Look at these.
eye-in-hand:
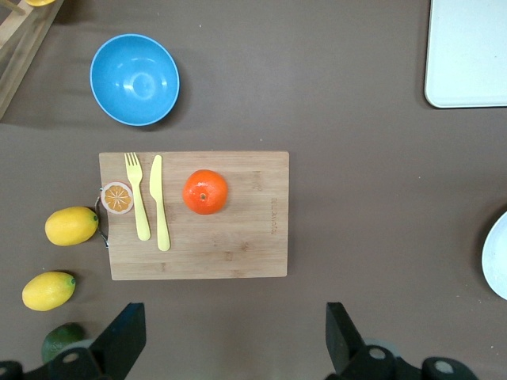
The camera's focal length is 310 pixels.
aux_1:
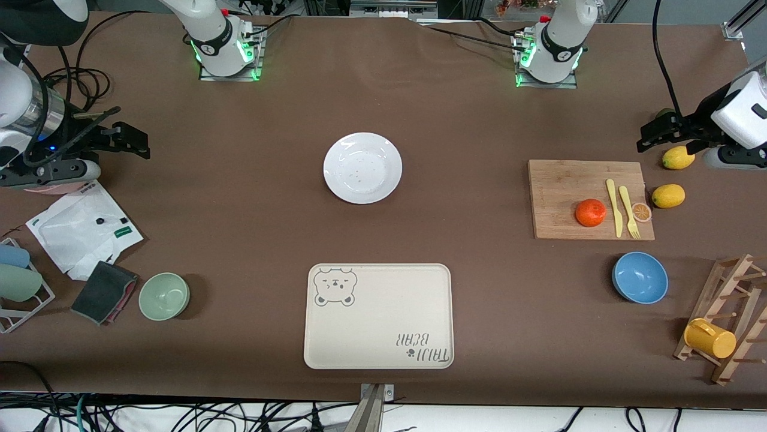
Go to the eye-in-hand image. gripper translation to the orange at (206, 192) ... Left 0.070 meters / up 0.034 meters / forward 0.334 meters
